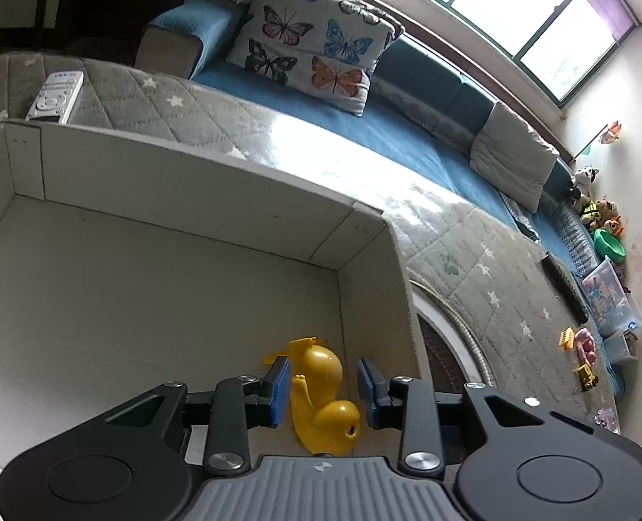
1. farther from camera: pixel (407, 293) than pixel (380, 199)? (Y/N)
N
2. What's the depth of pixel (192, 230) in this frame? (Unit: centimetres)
Approximately 22.5 cm
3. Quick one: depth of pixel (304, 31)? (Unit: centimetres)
Approximately 115.0 cm
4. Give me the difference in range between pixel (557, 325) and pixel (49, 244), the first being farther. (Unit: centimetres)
Approximately 27.8 cm
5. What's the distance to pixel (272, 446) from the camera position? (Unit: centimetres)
Approximately 17.3 cm
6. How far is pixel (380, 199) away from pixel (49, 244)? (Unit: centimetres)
Approximately 33.3 cm
